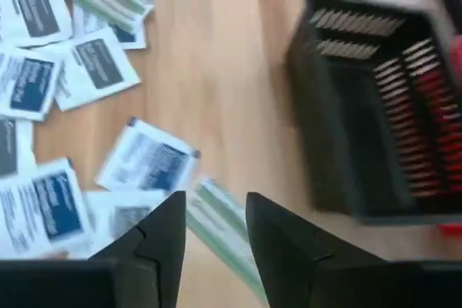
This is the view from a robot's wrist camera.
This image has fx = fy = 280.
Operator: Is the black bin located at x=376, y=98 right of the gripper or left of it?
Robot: Pretty sure it's right.
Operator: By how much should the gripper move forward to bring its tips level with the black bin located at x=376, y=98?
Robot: The black bin located at x=376, y=98: 0.144 m.
